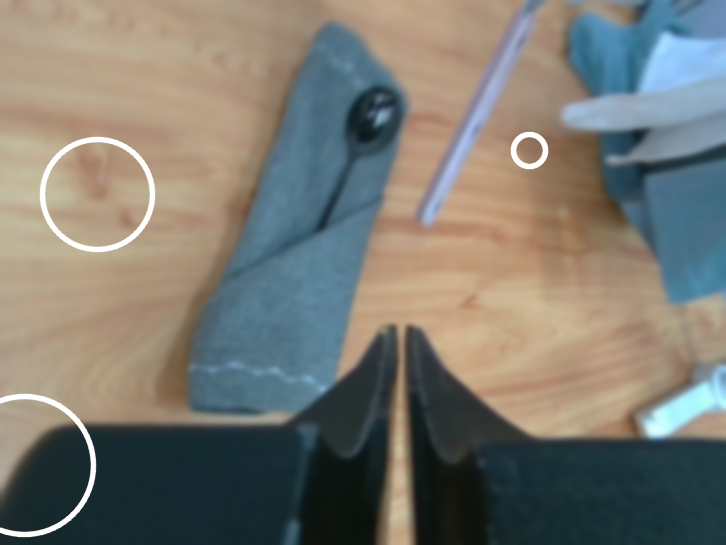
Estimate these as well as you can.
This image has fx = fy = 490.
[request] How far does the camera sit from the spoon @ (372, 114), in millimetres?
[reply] approximately 346 mm
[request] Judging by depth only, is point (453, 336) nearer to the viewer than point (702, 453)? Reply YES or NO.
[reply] NO
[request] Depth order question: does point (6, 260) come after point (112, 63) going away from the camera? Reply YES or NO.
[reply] NO
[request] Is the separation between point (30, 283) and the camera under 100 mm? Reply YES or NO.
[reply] NO
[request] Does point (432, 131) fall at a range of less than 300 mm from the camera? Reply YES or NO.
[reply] NO
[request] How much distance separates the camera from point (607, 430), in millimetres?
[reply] approximately 472 mm
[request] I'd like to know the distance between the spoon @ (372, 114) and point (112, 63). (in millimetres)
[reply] approximately 161 mm
